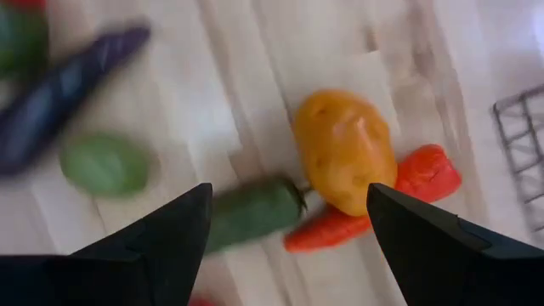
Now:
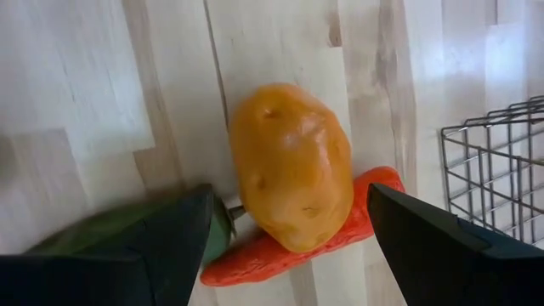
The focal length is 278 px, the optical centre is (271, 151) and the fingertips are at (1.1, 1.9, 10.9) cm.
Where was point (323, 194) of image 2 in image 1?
[367, 167]
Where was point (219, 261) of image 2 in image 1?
[298, 230]
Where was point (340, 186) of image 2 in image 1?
[381, 160]
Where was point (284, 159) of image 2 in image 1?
[333, 143]
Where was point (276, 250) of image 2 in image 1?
[340, 218]
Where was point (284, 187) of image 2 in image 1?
[336, 164]
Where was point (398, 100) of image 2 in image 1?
[440, 85]
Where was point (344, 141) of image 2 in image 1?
[383, 124]
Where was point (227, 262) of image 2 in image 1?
[304, 230]
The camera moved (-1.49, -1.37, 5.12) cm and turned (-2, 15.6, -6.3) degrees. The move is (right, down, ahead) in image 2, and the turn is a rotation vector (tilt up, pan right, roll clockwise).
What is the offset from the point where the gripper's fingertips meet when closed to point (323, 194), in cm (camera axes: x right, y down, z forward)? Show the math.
In image 1: (367, 167)
Lens distortion: small
Corrected for the turn = (367, 167) rotated by (2, -15.6, 6.3) degrees = (286, 162)
Parallax in x = 286 - 323 = -37 px
Pixels from centre = 286 - 271 = 15 px
Depth = (focal length × move right - pixels from centre × move ahead) / parallax = (278 × (-1.49) - 15 × 5.12) / (-37) = (-414.22 - 76.8) / (-37) = -491.02 / (-37) = 13.3 cm
Right of the camera = (x - centre x) × depth / focal length = (323 - 271) × 13.3 / 278 = 2.5 cm
Down from the camera = (y - centre y) × depth / focal length = (194 - 151) × 13.3 / 278 = 2.1 cm
Offset = (right, down, depth) - fingertips = (2.5, 2.1, 13.3) - (1.1, 1.9, 10.9) = (1.4, 0.2, 2.4) cm
Would the fingertips close on that exact spot? no
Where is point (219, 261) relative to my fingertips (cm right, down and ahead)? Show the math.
In image 1: (298, 230)
Lens distortion: small
Corrected for the turn = (298, 230) rotated by (2, -15.6, 6.3) degrees = (214, 219)
Parallax in y = 219 - 261 = -42 px
Pixels from centre = 219 - 151 = 68 px
Depth = (focal length × move down - pixels from centre × move ahead) / parallax = (278 × (-1.37) - 68 × 5.12) / (-42) = (-380.86 - 348.16) / (-42) = -729.02 / (-42) = 17.4 cm
Right of the camera = (x - centre x) × depth / focal length = (219 - 271) × 17.4 / 278 = -3.3 cm
Down from the camera = (y - centre y) × depth / focal length = (261 - 151) × 17.4 / 278 = 6.9 cm
Offset = (right, down, depth) - fingertips = (-3.3, 6.9, 17.4) - (1.1, 1.9, 10.9) = (-4.4, 5.0, 6.5) cm
Would the fingertips close on that exact spot? no
